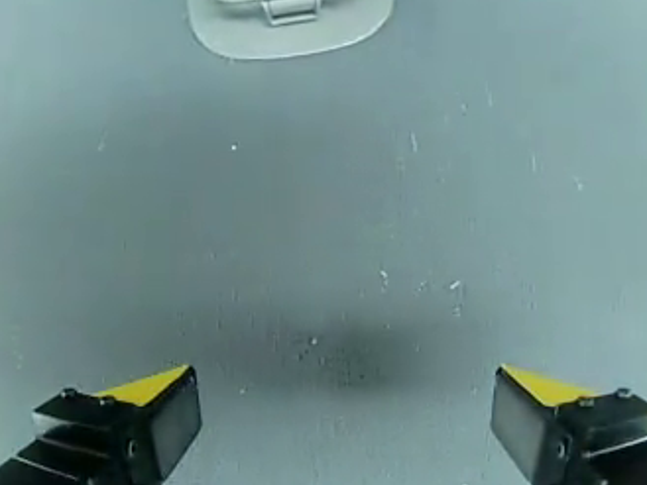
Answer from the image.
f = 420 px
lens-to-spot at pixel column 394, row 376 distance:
139 mm.
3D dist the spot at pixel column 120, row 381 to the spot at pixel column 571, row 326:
175 mm.
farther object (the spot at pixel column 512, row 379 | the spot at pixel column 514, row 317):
The spot at pixel column 514, row 317.
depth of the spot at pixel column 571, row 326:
139 mm.
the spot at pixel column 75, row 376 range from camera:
139 mm.
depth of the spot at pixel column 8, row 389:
139 mm.
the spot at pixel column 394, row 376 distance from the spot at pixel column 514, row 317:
49 mm.
